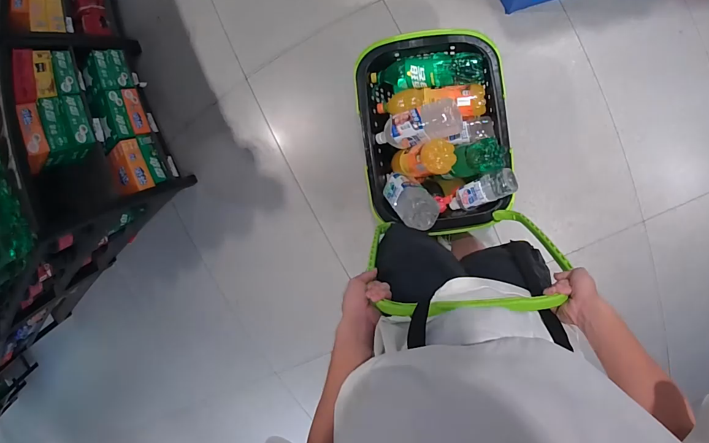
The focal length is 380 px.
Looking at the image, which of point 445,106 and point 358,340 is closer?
point 358,340

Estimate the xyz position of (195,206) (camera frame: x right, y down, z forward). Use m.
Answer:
(-0.703, -0.091, 1.577)

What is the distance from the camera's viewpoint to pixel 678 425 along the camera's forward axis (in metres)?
0.239

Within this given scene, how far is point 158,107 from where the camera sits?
1482 millimetres

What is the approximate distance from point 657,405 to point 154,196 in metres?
1.692

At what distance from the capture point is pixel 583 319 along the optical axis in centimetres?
44.2

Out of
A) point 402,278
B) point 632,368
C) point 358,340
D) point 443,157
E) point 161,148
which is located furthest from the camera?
point 161,148

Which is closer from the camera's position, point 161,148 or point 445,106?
point 445,106

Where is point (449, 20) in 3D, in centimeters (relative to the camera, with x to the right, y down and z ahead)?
(28.7, -72.6, 118.3)

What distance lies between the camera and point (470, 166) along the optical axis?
35.29 inches

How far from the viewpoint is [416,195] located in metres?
0.885

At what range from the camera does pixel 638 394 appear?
1.016ft

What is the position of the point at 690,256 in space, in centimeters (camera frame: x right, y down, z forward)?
(139.3, 7.8, 113.4)

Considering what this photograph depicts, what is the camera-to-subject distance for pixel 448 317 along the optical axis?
0.452m

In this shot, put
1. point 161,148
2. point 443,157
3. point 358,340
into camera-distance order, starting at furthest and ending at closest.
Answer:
point 161,148 > point 443,157 > point 358,340

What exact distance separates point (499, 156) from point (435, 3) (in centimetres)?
72.1

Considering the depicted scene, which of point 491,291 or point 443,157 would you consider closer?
point 491,291

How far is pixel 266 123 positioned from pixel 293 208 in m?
0.362

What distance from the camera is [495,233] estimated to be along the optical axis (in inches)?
53.85

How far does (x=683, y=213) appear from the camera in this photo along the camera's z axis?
110.9cm

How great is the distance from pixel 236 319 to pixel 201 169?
0.690m

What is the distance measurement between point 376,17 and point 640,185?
3.863 feet

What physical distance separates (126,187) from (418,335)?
1244 mm
